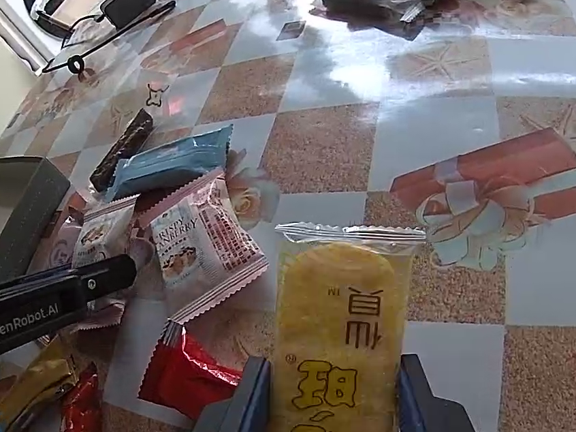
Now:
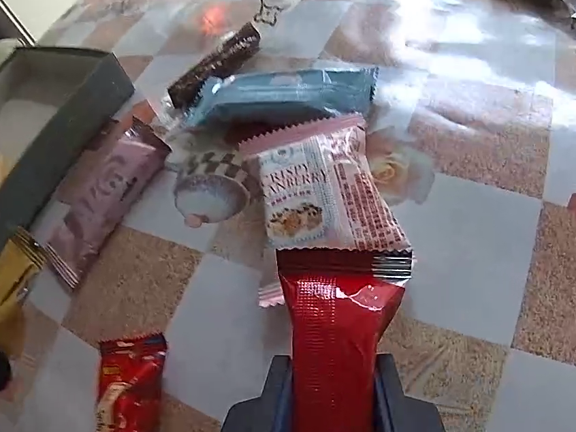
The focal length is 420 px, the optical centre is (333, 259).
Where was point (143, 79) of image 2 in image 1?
[75, 172]
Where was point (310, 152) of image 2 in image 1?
[182, 209]
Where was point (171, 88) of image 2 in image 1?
[92, 177]
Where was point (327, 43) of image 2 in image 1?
[202, 109]
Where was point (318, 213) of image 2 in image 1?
[194, 252]
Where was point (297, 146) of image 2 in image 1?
[174, 208]
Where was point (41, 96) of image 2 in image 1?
[0, 200]
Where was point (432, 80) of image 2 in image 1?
[279, 118]
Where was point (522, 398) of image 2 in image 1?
hidden
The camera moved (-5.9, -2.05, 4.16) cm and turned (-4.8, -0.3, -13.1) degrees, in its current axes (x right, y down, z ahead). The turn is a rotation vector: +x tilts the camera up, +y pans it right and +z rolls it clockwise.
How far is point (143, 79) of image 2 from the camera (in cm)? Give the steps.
Same point in image 1: (75, 172)
Lens distortion: too large to triangulate
Depth by eye ≈ 24.8 cm
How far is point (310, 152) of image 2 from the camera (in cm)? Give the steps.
Same point in image 1: (182, 209)
Lens distortion: too large to triangulate
Depth by eye ≈ 16.5 cm
